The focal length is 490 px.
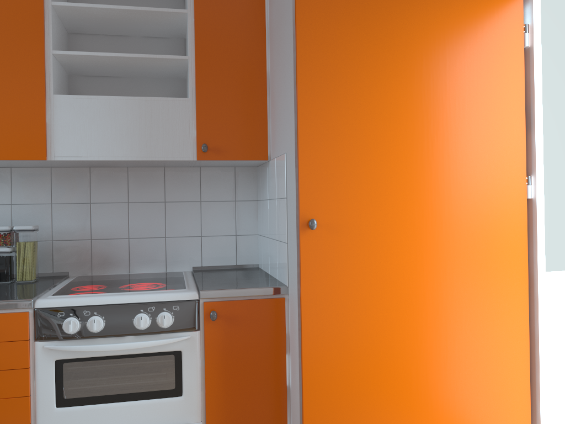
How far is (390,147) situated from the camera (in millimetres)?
1804

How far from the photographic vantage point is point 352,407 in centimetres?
178

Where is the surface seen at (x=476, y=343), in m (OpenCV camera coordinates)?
(0.78, 0.51, 1.84)

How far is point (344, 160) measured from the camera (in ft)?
5.85

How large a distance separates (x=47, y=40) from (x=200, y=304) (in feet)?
4.37

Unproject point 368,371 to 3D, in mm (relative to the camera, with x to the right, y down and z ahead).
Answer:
(368, 605, 1792)

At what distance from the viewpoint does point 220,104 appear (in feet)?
7.47

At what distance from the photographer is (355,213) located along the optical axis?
1788mm

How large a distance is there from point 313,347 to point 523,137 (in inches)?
44.2

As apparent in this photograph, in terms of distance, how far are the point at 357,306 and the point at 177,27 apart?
5.31 ft

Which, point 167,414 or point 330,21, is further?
point 167,414

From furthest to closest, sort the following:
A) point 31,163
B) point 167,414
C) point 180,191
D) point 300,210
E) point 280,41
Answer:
point 180,191
point 31,163
point 280,41
point 167,414
point 300,210

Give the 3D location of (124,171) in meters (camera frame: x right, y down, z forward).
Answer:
(-0.74, -0.18, 2.54)

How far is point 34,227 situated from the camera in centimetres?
226

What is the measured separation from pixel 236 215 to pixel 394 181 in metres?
1.07

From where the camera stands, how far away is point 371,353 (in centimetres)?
179

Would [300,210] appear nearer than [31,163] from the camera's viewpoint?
Yes

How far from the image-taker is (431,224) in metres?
1.82

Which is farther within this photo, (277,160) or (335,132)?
(277,160)

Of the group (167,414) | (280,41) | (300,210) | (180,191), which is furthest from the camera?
(180,191)

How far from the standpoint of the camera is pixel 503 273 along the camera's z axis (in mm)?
1851

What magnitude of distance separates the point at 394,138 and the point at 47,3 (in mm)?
1604

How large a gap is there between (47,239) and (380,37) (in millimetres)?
1844
